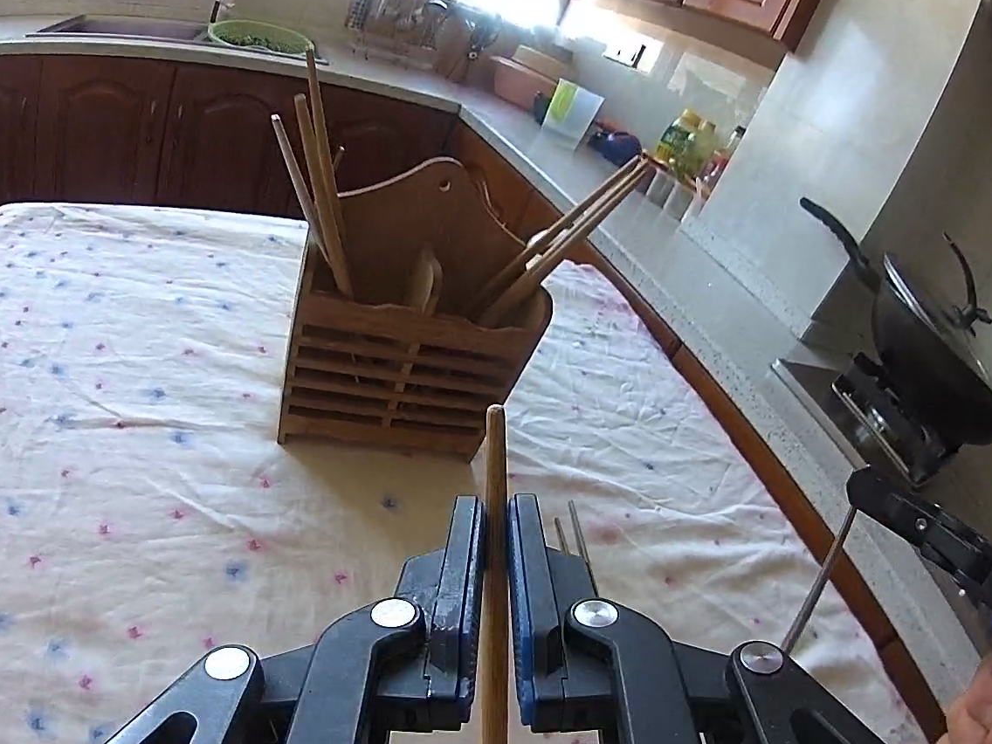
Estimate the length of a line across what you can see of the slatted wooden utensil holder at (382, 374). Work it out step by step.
Actual size ≈ 18.7 cm
Edges: (407, 448), (435, 160)
Apparent size = sqrt((435 - 407)^2 + (448 - 160)^2) = 289 px
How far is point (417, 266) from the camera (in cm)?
32.1
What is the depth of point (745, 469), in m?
0.523
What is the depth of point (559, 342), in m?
0.569
